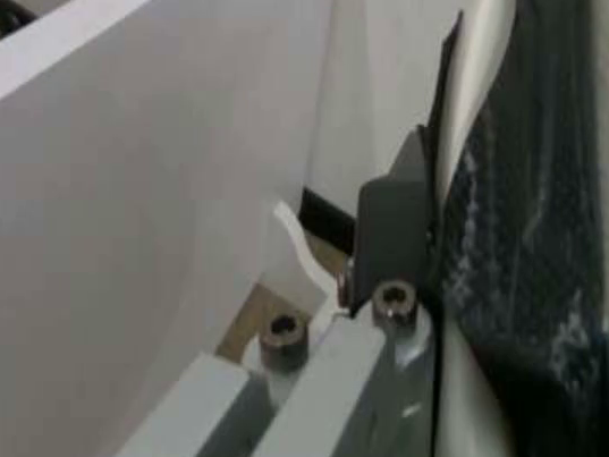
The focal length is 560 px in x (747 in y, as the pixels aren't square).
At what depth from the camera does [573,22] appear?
9.2cm

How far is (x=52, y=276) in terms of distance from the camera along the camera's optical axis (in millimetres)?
371

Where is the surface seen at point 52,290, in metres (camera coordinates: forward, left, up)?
(0.376, 0.152, -0.028)

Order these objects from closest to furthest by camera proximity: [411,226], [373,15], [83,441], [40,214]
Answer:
[411,226] < [40,214] < [83,441] < [373,15]

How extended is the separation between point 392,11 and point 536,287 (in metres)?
0.619

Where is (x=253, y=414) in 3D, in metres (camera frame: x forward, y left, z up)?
(0.088, 0.007, -0.021)

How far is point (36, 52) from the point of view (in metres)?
0.307

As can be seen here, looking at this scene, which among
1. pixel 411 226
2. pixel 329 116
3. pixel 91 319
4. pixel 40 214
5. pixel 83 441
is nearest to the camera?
pixel 411 226

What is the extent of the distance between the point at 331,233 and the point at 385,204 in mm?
753

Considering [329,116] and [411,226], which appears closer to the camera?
[411,226]

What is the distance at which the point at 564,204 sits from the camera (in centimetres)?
8.9

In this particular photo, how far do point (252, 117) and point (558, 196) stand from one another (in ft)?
1.647

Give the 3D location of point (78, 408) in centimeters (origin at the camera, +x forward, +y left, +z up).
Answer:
(45.9, 16.5, -10.0)

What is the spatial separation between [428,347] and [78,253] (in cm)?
33.5

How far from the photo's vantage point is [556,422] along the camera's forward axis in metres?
0.086

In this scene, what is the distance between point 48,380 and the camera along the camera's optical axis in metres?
0.410

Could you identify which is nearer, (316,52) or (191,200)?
(191,200)

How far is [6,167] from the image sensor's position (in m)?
0.303

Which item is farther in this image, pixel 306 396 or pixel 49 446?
pixel 49 446

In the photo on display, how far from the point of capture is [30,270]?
1.152ft

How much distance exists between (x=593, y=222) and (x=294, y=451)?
58 millimetres

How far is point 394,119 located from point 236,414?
26.57 inches

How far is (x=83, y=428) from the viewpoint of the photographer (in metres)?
0.480
